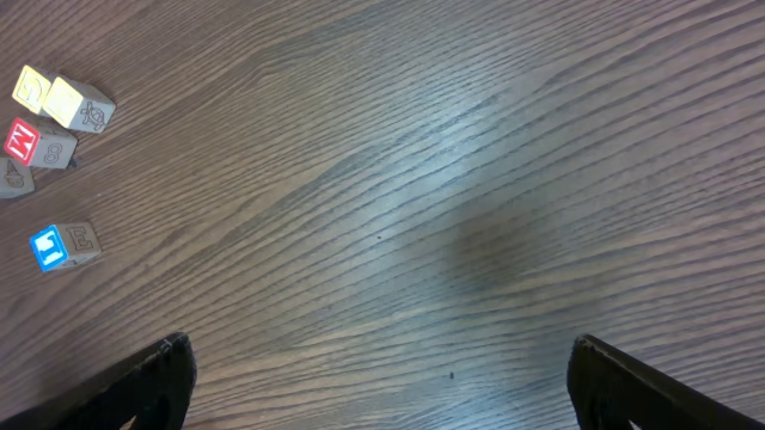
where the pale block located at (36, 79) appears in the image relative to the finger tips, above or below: Above.
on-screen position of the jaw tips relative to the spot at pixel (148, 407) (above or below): Above.
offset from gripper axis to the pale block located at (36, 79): 27.2 cm left / 4.2 cm up.
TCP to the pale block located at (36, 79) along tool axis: 24.6 cm.
